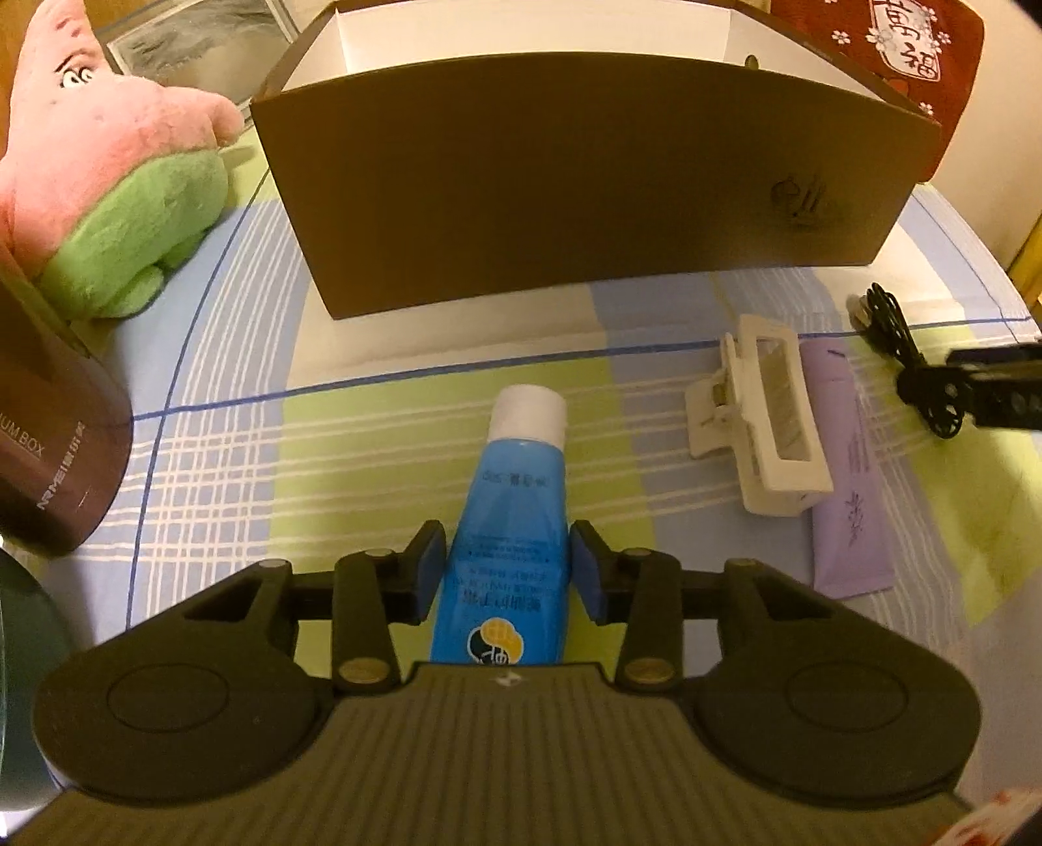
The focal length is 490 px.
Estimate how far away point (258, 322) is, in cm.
22.5
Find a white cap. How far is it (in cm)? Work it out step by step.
Location: (526, 412)
Edge pixels: (492, 410), (566, 420)
Apparent size = sqrt((566 - 492)^2 + (420 - 410)^2) = 75 px
True size ≈ 2.5 cm
Depth = focal length * true size / apparent size = 490 * 2.5 / 75 = 16.3 cm
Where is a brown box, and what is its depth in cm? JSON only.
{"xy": [450, 148], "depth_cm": 15.5}
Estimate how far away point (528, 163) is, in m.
0.167
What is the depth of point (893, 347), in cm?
20.1
